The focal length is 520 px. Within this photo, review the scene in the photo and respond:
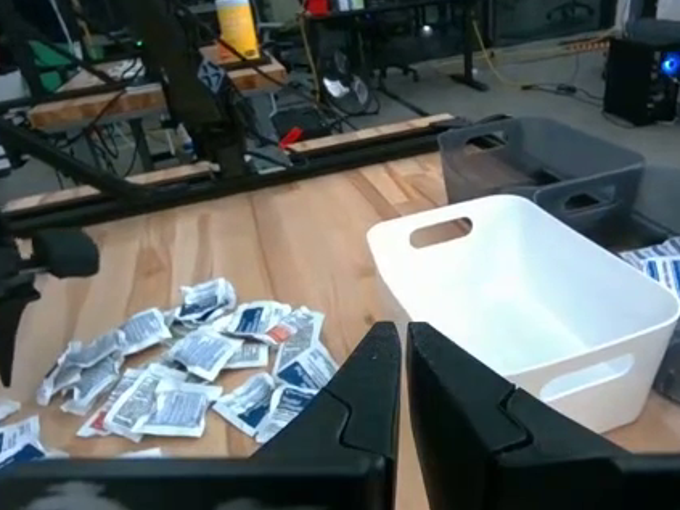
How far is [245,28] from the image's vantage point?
1.855 meters

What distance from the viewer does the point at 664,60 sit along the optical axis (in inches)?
116.11

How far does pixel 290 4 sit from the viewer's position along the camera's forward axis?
4.166 metres

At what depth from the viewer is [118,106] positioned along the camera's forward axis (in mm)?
1749

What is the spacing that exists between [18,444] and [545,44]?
5712 millimetres

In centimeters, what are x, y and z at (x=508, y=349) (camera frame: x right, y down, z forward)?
(12.5, 7.0, 38.0)

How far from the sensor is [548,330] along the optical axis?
39.1cm

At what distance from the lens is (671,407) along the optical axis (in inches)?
12.32

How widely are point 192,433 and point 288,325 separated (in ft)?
0.388

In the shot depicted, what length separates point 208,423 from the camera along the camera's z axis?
0.363 m

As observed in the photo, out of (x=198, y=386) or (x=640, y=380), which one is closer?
(x=640, y=380)

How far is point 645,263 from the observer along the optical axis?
400 millimetres

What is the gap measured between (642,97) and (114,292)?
11.214 ft

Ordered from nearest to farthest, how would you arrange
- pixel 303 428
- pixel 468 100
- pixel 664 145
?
pixel 303 428 < pixel 664 145 < pixel 468 100

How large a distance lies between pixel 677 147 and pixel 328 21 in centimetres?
253.2

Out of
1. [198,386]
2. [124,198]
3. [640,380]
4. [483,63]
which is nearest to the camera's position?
[640,380]

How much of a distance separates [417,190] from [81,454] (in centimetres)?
47.6

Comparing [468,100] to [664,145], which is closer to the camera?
[664,145]

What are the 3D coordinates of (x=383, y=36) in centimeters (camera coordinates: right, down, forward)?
(37.5, -186.0, 444.6)

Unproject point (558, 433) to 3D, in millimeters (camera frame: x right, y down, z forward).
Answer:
(27, 22, 62)

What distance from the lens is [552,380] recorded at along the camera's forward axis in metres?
0.261

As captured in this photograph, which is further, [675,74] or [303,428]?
[675,74]

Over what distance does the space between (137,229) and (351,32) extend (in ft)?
12.928
